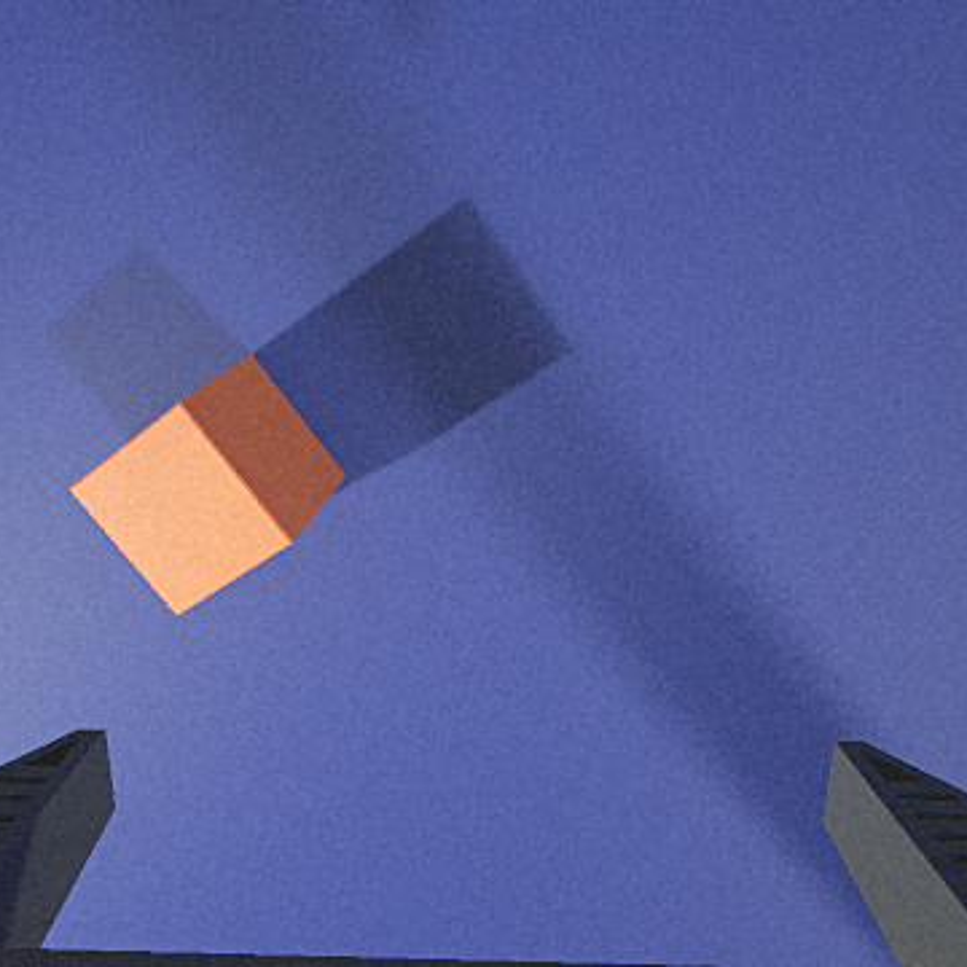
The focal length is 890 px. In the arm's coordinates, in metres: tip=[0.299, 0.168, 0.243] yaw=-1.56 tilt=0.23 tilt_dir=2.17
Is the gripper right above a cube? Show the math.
Cube: pixel (210, 487)
Where the gripper would land: (563, 416)
Offset right in the picture ≈ -0.091 m
Offset up in the picture ≈ -0.010 m
Picture right, in the arm's axes = (cos(yaw), sin(yaw)) = (cos(-1.56), sin(-1.56)) = (0.011, -1.000)
Picture up, in the arm's axes = (-sin(yaw), cos(yaw)) = (1.000, 0.011)
Move = offset right × picture right + offset up × picture up = -0.091 × (0.011, -1.000) + (-0.010) × (1.000, 0.011) = (-0.011, 0.091) m
Target = tip + move = (0.299, 0.168) + (-0.011, 0.091) = (0.288, 0.259) m
Distance to move = √((-0.011)² + 0.091²) = 0.092 m
Lined up (within 0.02 m)? 0.092 ≥ 0.02, so no
